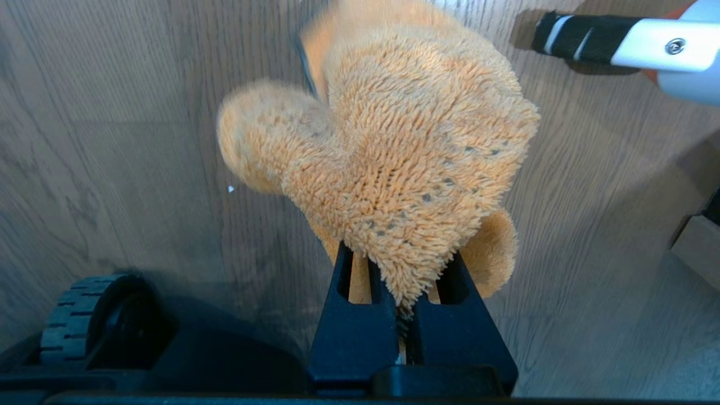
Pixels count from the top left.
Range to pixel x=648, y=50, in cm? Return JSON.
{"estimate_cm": 25.3}

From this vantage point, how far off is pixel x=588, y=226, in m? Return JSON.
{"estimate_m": 0.483}

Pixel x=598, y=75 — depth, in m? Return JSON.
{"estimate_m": 0.386}

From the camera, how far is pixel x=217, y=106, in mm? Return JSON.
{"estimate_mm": 392}

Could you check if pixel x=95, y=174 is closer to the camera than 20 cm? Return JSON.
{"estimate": false}

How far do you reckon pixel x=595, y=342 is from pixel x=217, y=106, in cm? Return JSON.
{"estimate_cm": 68.8}

